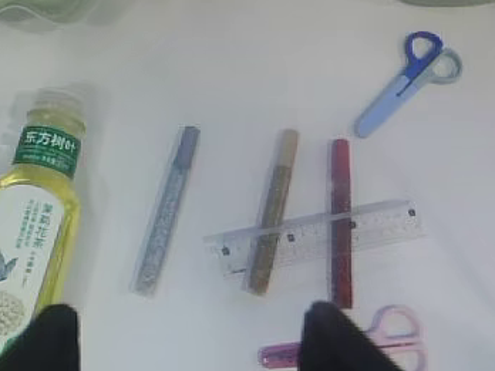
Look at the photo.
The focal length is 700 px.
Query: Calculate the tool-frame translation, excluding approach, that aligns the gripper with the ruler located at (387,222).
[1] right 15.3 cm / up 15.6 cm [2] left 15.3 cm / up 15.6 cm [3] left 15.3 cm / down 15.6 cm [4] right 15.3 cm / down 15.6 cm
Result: [4] right 15.3 cm / down 15.6 cm
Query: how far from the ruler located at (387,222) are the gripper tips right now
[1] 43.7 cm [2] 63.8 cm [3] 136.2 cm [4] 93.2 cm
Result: [1] 43.7 cm
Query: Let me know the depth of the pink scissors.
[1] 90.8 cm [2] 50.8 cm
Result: [2] 50.8 cm
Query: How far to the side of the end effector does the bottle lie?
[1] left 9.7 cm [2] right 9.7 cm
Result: [1] left 9.7 cm
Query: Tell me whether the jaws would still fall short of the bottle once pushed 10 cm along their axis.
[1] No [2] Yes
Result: [2] Yes
